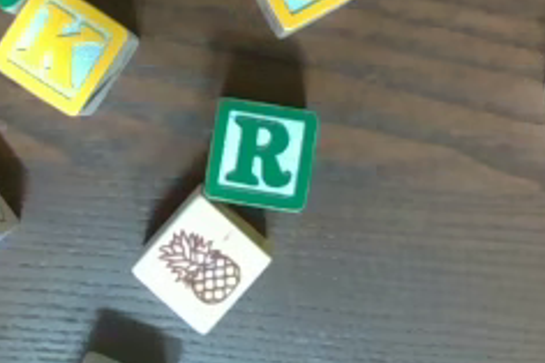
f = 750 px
Which direction should the yellow-edged block @ x=68, y=47 be nudged, right or left, to bring it sideways toward the pineapple block @ x=206, y=257 in the picture? Right.
Which direction, left or right, would you tug the yellow-edged block @ x=68, y=47 to get it farther from the middle of the image? Left.
In pixel coordinates with the origin at the top-left and y increasing downward, which has the larger y value: the pineapple block @ x=206, y=257 or the yellow-edged block @ x=68, y=47? The pineapple block.
Looking from the bottom of the picture upward, is the pineapple block @ x=206, y=257 seen later than the yellow-edged block @ x=68, y=47? No.
